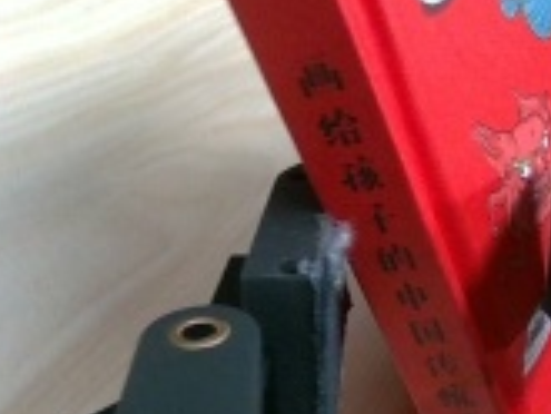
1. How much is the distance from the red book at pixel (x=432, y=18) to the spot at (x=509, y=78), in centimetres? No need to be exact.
2
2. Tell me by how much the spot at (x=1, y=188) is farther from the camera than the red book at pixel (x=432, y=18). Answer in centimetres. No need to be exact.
16
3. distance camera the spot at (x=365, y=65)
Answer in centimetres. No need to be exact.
7
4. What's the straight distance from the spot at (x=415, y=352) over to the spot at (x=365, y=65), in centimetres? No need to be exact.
4
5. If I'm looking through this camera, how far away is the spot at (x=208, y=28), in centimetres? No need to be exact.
35
